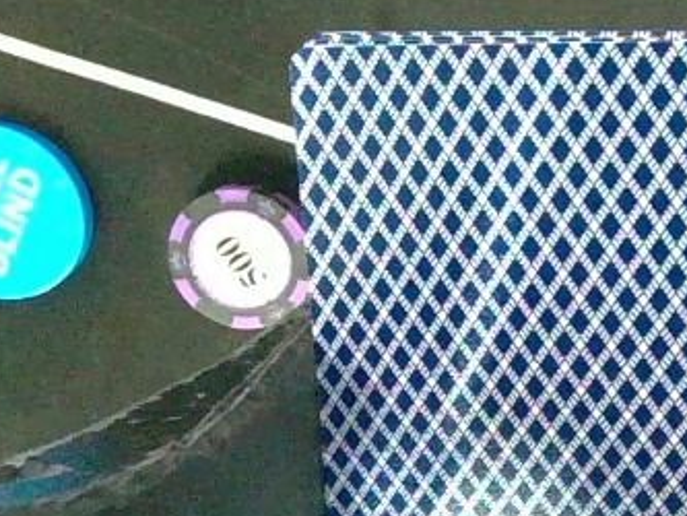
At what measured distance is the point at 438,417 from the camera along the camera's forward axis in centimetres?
11.7

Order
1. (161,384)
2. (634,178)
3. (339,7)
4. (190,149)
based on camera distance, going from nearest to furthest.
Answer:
(634,178), (339,7), (190,149), (161,384)

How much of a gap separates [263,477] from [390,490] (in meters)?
0.025

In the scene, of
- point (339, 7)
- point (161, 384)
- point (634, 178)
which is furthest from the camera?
point (161, 384)

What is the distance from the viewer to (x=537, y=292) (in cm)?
10.8

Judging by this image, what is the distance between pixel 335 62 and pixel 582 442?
0.186ft

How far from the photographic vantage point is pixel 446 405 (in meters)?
0.116

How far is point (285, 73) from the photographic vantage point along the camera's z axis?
0.800 ft

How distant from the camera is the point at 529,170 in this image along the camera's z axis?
0.106 metres

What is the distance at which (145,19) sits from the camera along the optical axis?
24.9 centimetres

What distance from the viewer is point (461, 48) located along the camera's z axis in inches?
4.13

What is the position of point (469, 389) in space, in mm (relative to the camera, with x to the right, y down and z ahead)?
(16, 17, 114)

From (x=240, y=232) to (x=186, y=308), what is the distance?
1.40 inches

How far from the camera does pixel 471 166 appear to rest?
108mm

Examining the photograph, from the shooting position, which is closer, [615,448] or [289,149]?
[615,448]

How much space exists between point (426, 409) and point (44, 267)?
181mm

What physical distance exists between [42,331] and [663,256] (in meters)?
0.223

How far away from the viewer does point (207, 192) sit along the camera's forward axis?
0.854ft

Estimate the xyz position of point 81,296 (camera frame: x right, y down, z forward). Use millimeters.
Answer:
(-72, 10, 280)

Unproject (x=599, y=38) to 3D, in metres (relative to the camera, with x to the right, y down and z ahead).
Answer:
(0.030, -0.026, 0.101)

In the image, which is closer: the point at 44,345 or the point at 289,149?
the point at 289,149

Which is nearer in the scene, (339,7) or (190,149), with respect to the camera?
(339,7)

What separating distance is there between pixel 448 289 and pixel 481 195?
1.3 cm
